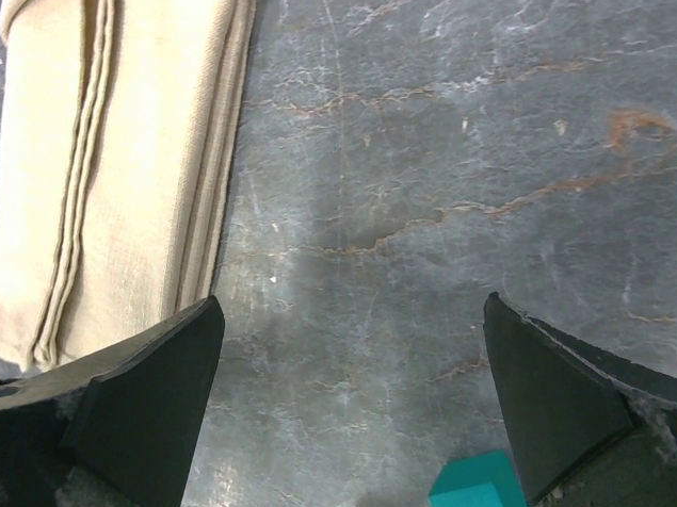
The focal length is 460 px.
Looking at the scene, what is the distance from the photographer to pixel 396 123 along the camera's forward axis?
0.182 metres

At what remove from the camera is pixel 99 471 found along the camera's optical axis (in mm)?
80

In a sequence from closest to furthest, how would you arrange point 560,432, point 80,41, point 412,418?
point 560,432 < point 412,418 < point 80,41

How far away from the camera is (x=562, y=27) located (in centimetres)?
15.2

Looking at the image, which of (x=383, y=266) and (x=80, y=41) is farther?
(x=80, y=41)

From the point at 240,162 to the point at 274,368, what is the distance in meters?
0.098

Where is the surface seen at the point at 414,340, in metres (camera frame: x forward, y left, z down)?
(0.184, -0.031, 0.035)

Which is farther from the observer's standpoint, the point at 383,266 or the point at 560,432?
the point at 383,266

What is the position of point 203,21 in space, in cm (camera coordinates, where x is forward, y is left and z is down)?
(21.4, 6.2, -10.7)

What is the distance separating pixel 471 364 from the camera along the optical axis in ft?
0.571

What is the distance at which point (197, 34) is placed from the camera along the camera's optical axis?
0.216 metres

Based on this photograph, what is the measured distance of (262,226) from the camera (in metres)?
0.215

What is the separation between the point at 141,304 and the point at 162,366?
0.154 metres

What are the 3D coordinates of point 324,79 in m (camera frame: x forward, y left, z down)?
(0.195, 0.006, -0.074)

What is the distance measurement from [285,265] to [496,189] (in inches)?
3.83

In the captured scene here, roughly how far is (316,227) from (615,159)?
0.116m

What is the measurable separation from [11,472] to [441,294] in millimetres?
144

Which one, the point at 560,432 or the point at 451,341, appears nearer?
the point at 560,432

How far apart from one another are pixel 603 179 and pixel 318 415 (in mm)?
150

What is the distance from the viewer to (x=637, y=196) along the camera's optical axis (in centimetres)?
14.6

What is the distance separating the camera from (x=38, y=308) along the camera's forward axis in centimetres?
28.7

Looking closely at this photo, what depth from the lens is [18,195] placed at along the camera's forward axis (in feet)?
0.940

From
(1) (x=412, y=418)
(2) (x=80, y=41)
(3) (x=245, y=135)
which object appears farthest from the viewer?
(2) (x=80, y=41)
